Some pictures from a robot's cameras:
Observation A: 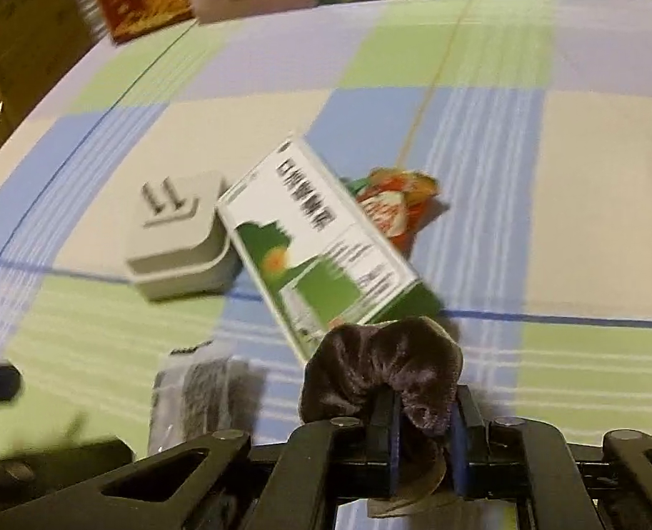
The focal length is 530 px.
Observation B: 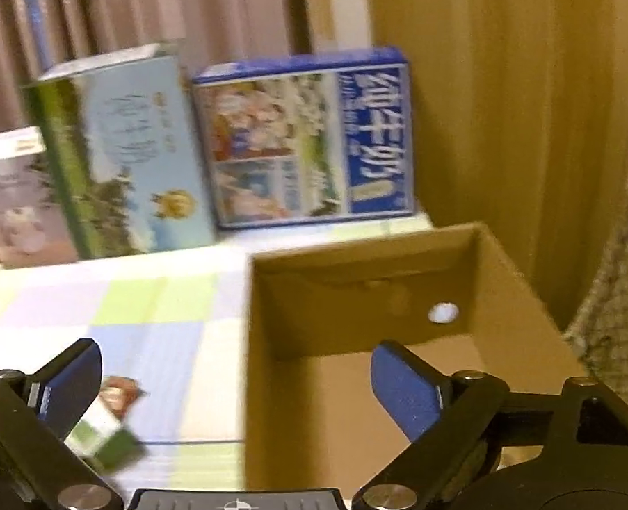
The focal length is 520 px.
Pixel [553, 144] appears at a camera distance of 31.8 inches.
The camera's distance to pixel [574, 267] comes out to 37.5 inches.
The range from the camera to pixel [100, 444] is 15.2 inches.
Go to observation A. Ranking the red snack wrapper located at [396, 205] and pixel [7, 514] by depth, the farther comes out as the red snack wrapper located at [396, 205].
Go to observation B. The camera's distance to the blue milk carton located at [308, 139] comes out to 26.1 inches.
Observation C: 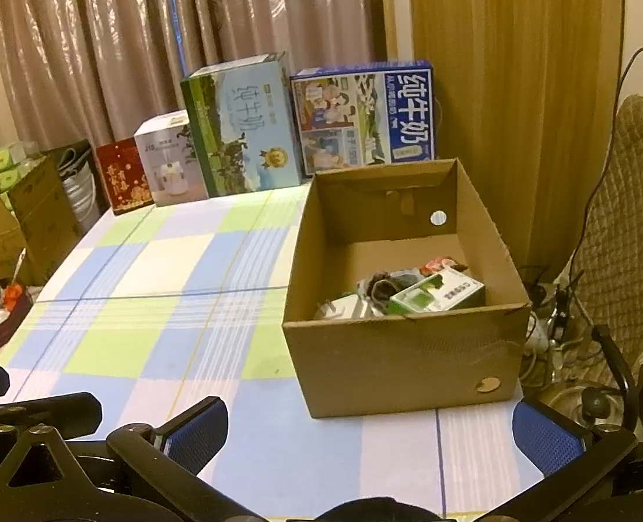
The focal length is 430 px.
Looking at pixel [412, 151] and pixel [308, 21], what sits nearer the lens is pixel [412, 151].
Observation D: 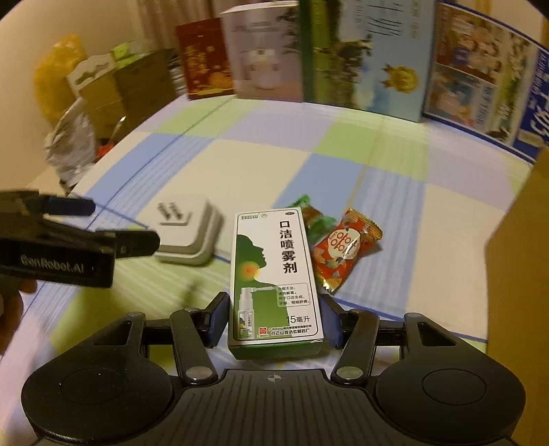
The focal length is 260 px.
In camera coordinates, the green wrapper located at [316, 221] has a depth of 8.4 inches.
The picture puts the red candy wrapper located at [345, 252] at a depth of 7.6 inches.
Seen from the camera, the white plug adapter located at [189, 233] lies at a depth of 8.2 inches.
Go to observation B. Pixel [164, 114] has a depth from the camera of 23.4 inches.
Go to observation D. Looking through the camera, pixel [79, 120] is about 28.4 inches away.
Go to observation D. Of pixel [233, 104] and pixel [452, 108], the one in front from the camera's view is pixel [452, 108].
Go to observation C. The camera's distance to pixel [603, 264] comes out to 32.9 inches.
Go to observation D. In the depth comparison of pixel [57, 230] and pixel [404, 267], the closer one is pixel [57, 230].
